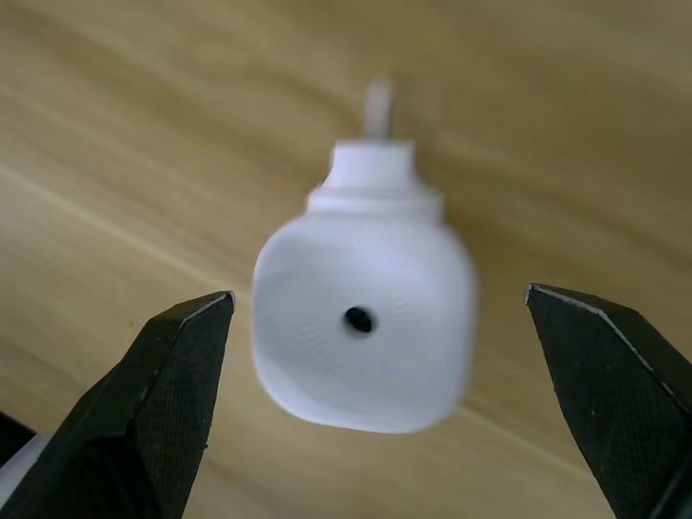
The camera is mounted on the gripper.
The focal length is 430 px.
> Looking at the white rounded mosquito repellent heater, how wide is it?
around 0.044m
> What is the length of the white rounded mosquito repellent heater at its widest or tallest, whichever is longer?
around 0.072m
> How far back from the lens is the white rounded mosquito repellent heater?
around 0.093m
